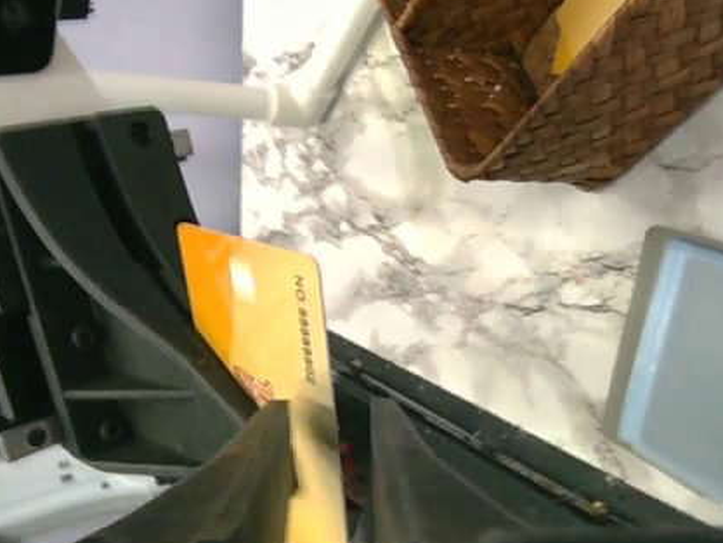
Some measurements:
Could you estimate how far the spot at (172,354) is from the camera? 171 millimeters
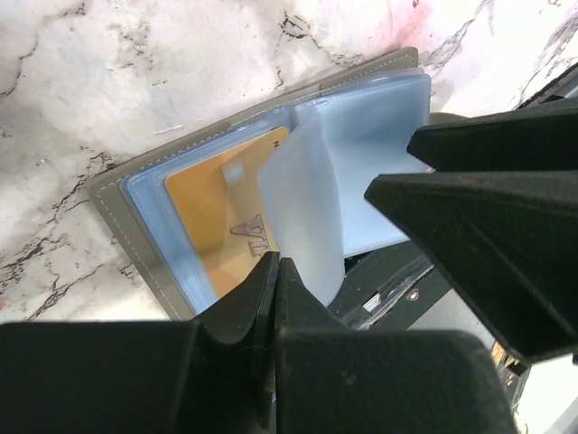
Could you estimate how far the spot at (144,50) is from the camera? 117 millimeters
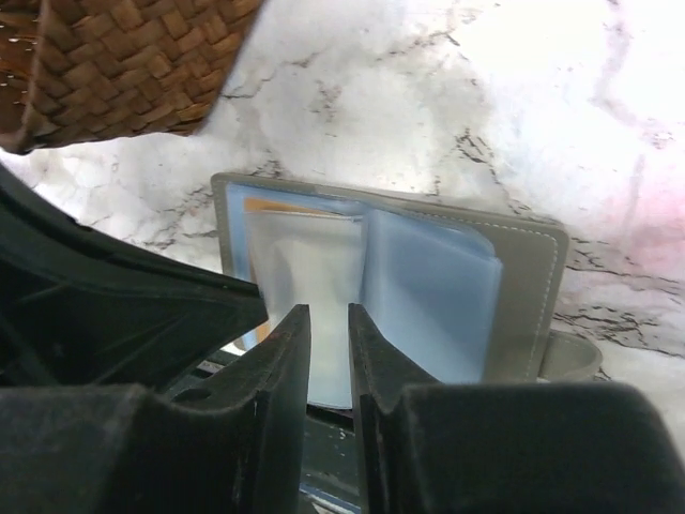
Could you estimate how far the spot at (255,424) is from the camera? 61 millimeters
